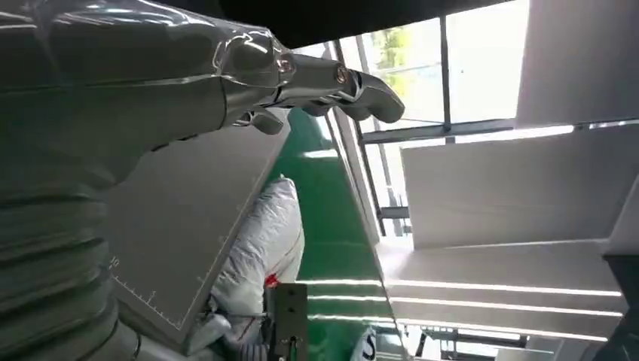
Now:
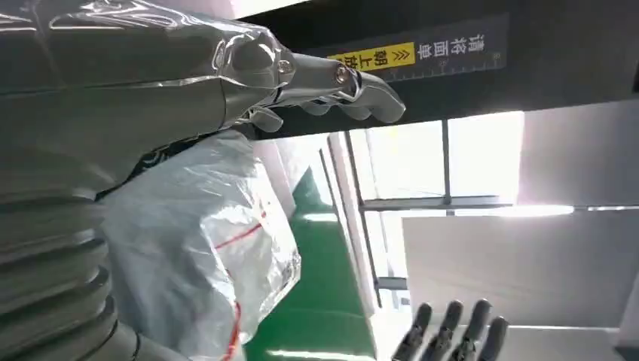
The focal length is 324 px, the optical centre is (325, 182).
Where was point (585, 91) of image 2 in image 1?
out of view
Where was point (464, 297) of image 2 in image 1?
[463, 221]
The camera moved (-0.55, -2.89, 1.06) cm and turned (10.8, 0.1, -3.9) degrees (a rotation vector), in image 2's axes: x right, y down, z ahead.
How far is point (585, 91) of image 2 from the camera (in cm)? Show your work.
In image 1: out of view, so can't triangulate
Depth by eye ≈ 31.2 cm
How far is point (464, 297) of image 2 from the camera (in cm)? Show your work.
In image 1: (463, 221)
Lens distortion: small
Corrected for the turn = (463, 221) rotated by (-10.8, -0.1, 3.9) degrees = (463, 295)
Disparity in y = 295 - 297 = -2 px, too small to triangulate
Depth by eye ≈ 285.6 cm
